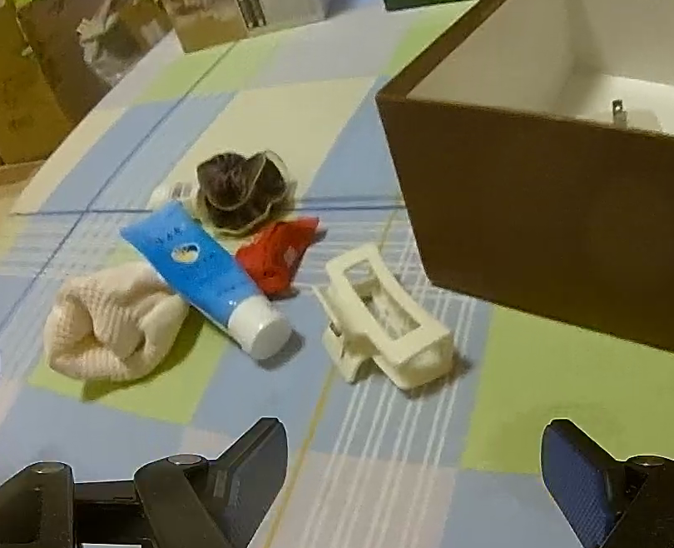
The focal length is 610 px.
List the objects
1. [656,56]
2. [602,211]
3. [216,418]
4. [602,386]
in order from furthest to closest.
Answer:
[656,56] > [216,418] > [602,386] > [602,211]

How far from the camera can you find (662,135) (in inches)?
7.49

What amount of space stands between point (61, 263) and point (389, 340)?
0.316m

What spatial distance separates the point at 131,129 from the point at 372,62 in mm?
255

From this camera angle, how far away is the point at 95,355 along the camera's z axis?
34.9 centimetres

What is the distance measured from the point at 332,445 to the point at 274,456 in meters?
0.172

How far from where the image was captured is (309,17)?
0.661 metres

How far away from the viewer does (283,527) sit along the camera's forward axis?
26.3 centimetres

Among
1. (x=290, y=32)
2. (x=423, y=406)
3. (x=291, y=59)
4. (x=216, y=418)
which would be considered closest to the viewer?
(x=423, y=406)

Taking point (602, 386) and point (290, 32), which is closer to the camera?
point (602, 386)

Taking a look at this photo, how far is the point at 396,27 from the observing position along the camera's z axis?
1.958 feet

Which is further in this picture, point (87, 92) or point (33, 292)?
point (87, 92)

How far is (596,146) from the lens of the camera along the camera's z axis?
0.211m

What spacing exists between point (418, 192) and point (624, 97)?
229 millimetres

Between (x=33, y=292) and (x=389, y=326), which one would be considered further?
(x=33, y=292)

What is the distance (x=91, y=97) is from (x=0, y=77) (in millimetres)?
225

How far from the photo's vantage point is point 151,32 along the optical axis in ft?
3.868

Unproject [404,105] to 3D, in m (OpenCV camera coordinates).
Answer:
(0.028, -0.071, 0.256)

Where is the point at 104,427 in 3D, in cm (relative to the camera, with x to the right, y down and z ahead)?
(-13.7, 8.7, 33.8)

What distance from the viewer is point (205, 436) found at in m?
0.313

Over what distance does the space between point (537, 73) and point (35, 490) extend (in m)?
0.398

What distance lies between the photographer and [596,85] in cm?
43.1

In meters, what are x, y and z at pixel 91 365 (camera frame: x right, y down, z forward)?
(-0.146, 0.053, 0.348)
